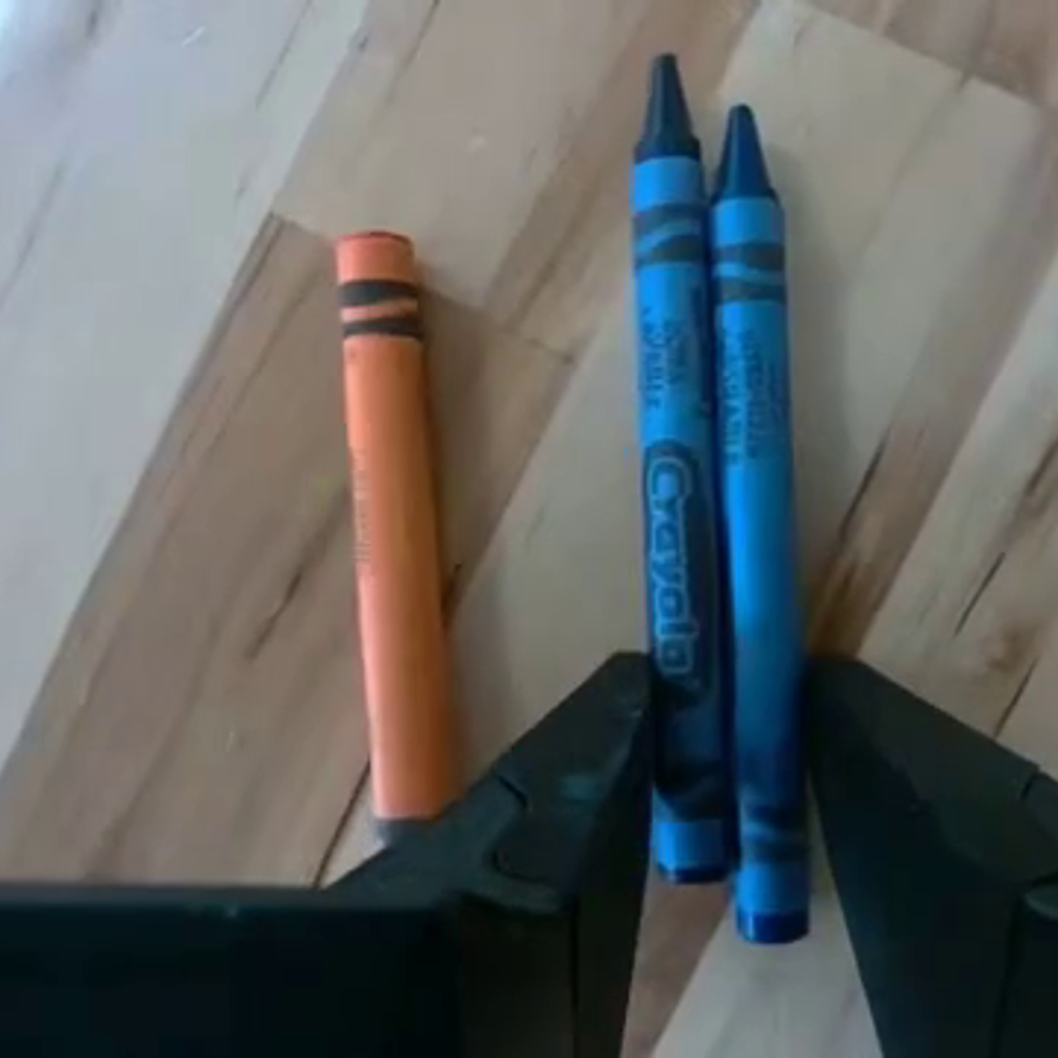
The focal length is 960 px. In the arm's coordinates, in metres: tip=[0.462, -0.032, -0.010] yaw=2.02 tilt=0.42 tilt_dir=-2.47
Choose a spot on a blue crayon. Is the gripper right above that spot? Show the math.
Blue crayon: at (668, 171)
Where the gripper would land: (746, 702)
Error right in the picture ~ -0.007 m
Error up in the picture ~ 0.059 m
Picture right, in the arm's axes = (cos(yaw), sin(yaw)) = (cos(2.02), sin(2.02)) = (-0.434, 0.901)
Picture up, in the arm's axes = (-sin(yaw), cos(yaw)) = (-0.901, -0.434)
Move = error right * picture right + error up * picture up = -0.007 * (-0.434, 0.901) + 0.059 * (-0.901, -0.434) = (-0.050, -0.032) m
New position = tip + move = (0.462, -0.032) + (-0.050, -0.032) = (0.412, -0.064) m
Length of the move = sqrt((-0.050)**2 + (-0.032)**2) = 0.059 m
Lined up (within 0.02 m)? 0.059 >= 0.02, so no
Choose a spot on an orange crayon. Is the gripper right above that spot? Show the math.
Orange crayon: at (380, 339)
Where the gripper would land: (746, 702)
Error right in the picture ~ -0.041 m
Error up in the picture ~ 0.042 m
Picture right, in the arm's axes = (cos(yaw), sin(yaw)) = (cos(2.02), sin(2.02)) = (-0.434, 0.901)
Picture up, in the arm's axes = (-sin(yaw), cos(yaw)) = (-0.901, -0.434)
Move = error right * picture right + error up * picture up = -0.041 * (-0.434, 0.901) + 0.042 * (-0.901, -0.434) = (-0.020, -0.055) m
New position = tip + move = (0.462, -0.032) + (-0.020, -0.055) = (0.442, -0.087) m
Length of the move = sqrt((-0.020)**2 + (-0.055)**2) = 0.059 m
Lined up (within 0.02 m)? 0.059 >= 0.02, so no
